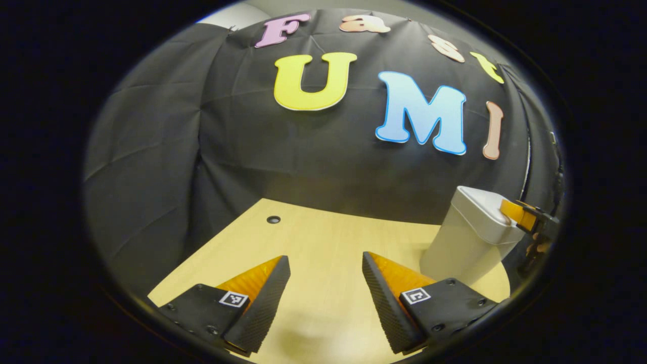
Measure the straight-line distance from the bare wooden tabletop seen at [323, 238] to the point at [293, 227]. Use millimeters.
~136 mm
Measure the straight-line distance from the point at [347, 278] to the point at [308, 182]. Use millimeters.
~433 mm
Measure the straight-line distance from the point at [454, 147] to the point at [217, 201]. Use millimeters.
~1202 mm
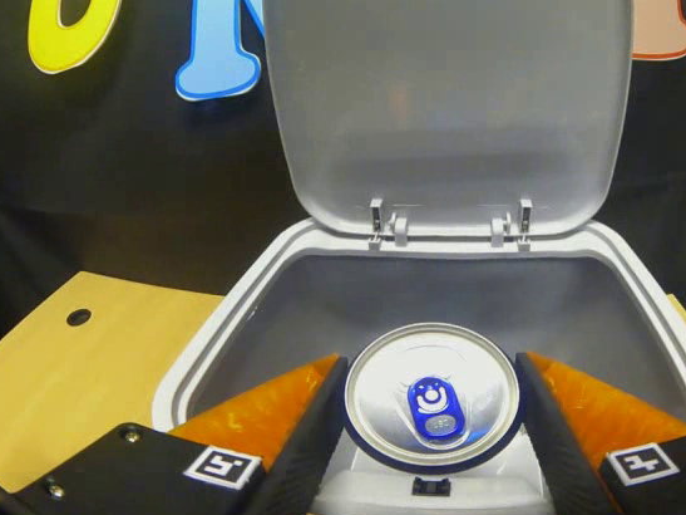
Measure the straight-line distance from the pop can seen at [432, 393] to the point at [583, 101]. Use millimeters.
~168 mm
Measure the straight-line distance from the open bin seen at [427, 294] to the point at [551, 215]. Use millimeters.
~99 mm
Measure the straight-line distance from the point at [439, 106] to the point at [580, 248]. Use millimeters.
~123 mm
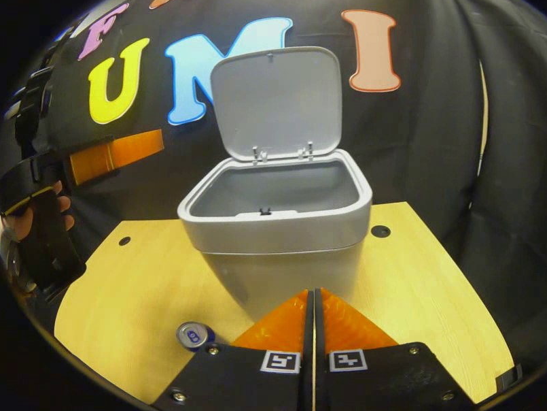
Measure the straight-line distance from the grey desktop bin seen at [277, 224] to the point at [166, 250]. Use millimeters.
~524 mm
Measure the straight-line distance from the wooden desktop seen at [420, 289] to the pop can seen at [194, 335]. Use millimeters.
~398 mm
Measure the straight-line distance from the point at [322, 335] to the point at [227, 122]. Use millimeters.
~324 mm
